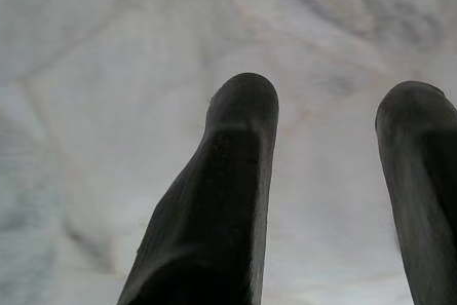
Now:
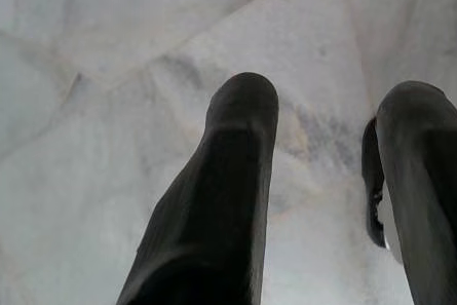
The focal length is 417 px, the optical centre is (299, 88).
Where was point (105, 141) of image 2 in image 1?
[163, 34]
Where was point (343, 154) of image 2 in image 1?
[409, 33]
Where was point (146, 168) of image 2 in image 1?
[206, 59]
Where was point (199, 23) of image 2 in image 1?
out of view
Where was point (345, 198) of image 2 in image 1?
[412, 76]
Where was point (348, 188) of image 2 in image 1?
[415, 66]
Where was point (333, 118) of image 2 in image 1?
out of view
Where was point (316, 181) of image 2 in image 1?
[382, 61]
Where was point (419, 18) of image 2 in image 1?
out of view
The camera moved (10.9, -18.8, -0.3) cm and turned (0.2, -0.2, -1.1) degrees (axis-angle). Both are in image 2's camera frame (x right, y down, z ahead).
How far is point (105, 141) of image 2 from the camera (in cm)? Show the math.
In image 1: (163, 34)
Lens distortion: small
Corrected for the turn = (163, 34) rotated by (-0.2, 0.2, 1.1) degrees = (166, 33)
Shift in y = 33 - 141 = -108 px
Pixels from centre = 33 - 88 = -55 px
Depth = (focal length * move down - pixels from centre * move ahead) / shift = (417 * (-18.8) - (-55) * (-0.3)) / (-108) = (-7839.6 - 16.5) / (-108) = -7856.1 / (-108) = 72.7 cm
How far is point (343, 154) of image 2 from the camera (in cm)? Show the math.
In image 1: (409, 33)
Lens distortion: small
Corrected for the turn = (409, 33) rotated by (-0.2, 0.2, 1.1) degrees = (412, 37)
Shift in y = 37 - 154 = -117 px
Pixels from centre = 37 - 88 = -51 px
Depth = (focal length * move down - pixels from centre * move ahead) / shift = (417 * (-18.8) - (-51) * (-0.3)) / (-117) = (-7839.6 - 15.3) / (-117) = -7854.9 / (-117) = 67.1 cm
